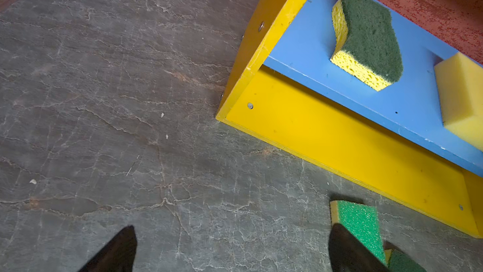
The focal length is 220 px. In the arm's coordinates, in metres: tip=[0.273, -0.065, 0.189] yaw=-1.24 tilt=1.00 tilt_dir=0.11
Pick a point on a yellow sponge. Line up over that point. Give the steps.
Yellow sponge: pixel (478, 116)
Going straight down, the gripper lands at: (174, 241)
Error right in the image: about 0.273 m
Error up in the image: about 0.103 m
Image right, in the arm's axes = (cos(yaw), sin(yaw)) = (cos(-1.24), sin(-1.24)) = (0.325, -0.946)
Image up, in the arm's axes = (-sin(yaw), cos(yaw)) = (0.946, 0.325)
Move = error right * image right + error up * image up = 0.273 * (0.325, -0.946) + 0.103 * (0.946, 0.325) = (0.186, -0.225) m
New position = tip + move = (0.273, -0.065) + (0.186, -0.225) = (0.459, -0.290) m
Length of the move = sqrt(0.186^2 + (-0.225)^2) = 0.292 m
Lined up before moving (within 0.02 m)? 0.292 >= 0.02, so no
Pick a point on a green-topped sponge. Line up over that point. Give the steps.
Green-topped sponge: pixel (407, 271)
Going straight down, the gripper lands at: (174, 241)
Error right in the image: about 0.305 m
Error up in the image: about -0.035 m
Image right, in the arm's axes = (cos(yaw), sin(yaw)) = (cos(-1.24), sin(-1.24)) = (0.325, -0.946)
Image up, in the arm's axes = (-sin(yaw), cos(yaw)) = (0.946, 0.325)
Move = error right * image right + error up * image up = 0.305 * (0.325, -0.946) + (-0.035) * (0.946, 0.325) = (0.066, -0.300) m
New position = tip + move = (0.273, -0.065) + (0.066, -0.300) = (0.339, -0.365) m
Length of the move = sqrt(0.066^2 + (-0.300)^2) = 0.307 m
Lined up before moving (within 0.02 m)? 0.307 >= 0.02, so no
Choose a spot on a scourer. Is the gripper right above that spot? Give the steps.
Scourer: pixel (368, 55)
Going straight down, the gripper lands at: (174, 241)
Error right in the image: about 0.150 m
Error up in the image: about 0.149 m
Image right, in the arm's axes = (cos(yaw), sin(yaw)) = (cos(-1.24), sin(-1.24)) = (0.325, -0.946)
Image up, in the arm's axes = (-sin(yaw), cos(yaw)) = (0.946, 0.325)
Move = error right * image right + error up * image up = 0.150 * (0.325, -0.946) + 0.149 * (0.946, 0.325) = (0.190, -0.093) m
New position = tip + move = (0.273, -0.065) + (0.190, -0.093) = (0.463, -0.158) m
Length of the move = sqrt(0.190^2 + (-0.093)^2) = 0.212 m
Lined up (within 0.02 m)? 0.212 >= 0.02, so no
